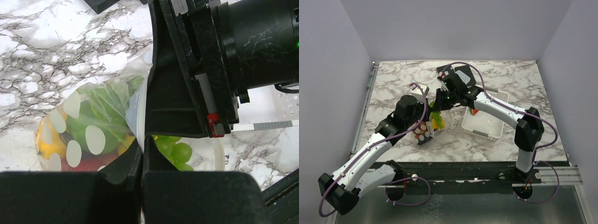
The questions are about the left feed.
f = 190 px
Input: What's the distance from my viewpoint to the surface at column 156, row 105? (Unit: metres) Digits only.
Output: 0.159
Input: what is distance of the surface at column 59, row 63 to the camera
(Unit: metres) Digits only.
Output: 0.368
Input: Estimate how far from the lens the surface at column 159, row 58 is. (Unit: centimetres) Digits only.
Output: 13.0
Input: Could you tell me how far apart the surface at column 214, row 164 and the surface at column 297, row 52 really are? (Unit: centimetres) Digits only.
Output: 31.5
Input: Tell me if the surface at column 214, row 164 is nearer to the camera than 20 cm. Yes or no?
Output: No
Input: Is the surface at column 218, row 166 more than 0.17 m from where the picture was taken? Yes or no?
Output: Yes
